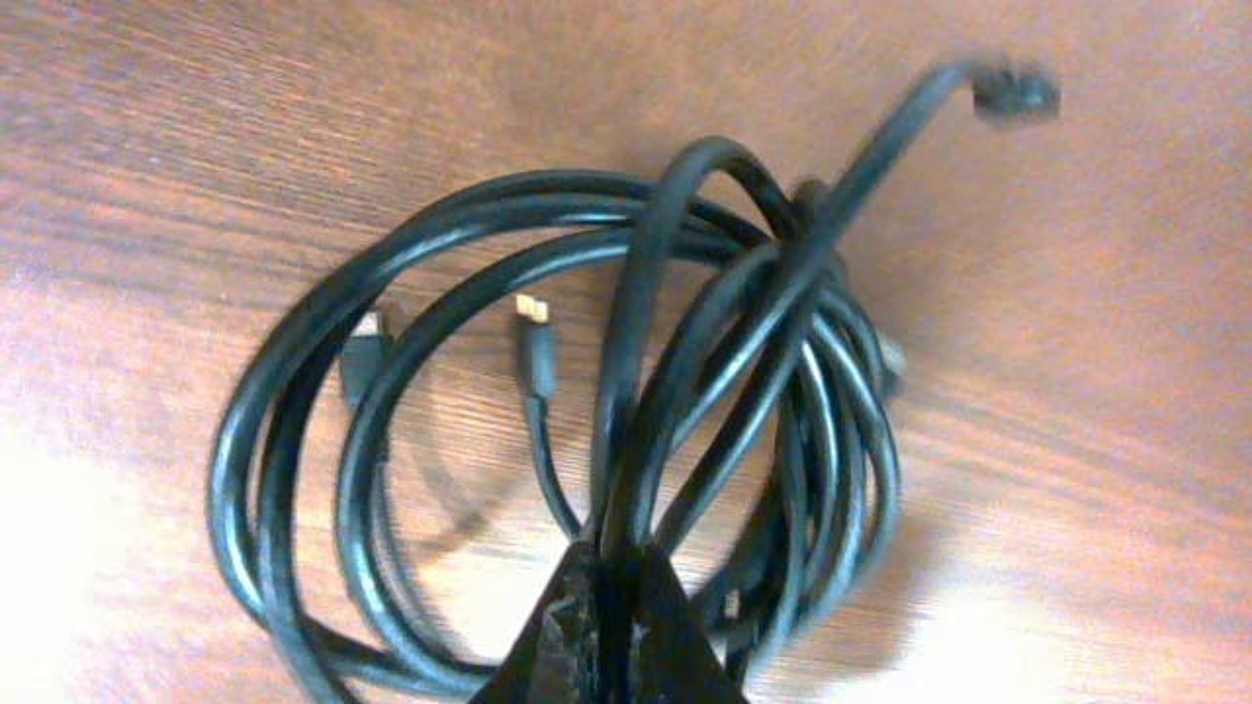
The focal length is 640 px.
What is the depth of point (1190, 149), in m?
0.281
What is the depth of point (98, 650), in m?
0.188
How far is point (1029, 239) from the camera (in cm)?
26.4
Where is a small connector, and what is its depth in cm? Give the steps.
Pixel: (366, 345)
Endpoints: (344, 399), (381, 312)
Apparent size = sqrt((381 - 344)^2 + (399 - 312)^2) = 95 px
True size ≈ 2.8 cm
Depth = focal length * true size / apparent size = 640 * 2.8 / 95 = 18.9 cm
